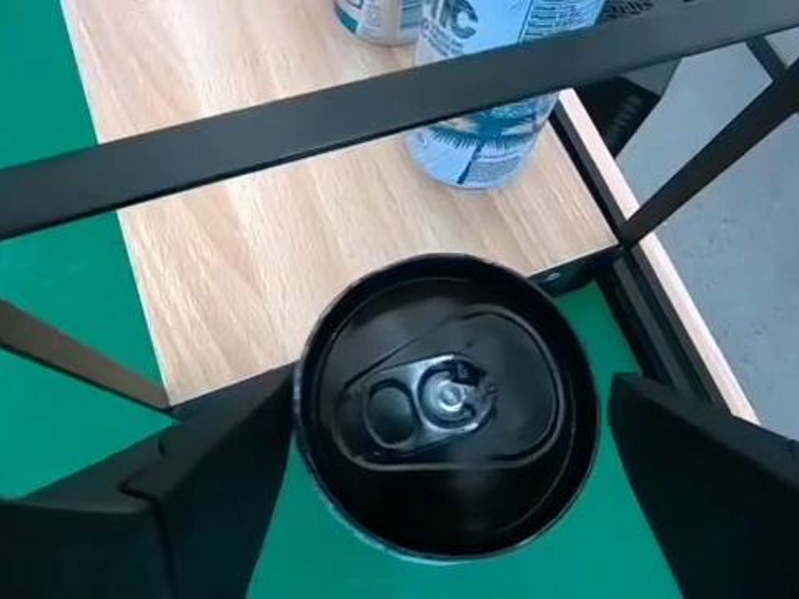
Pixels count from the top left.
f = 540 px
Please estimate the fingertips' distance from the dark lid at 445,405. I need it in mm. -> approx 10 millimeters
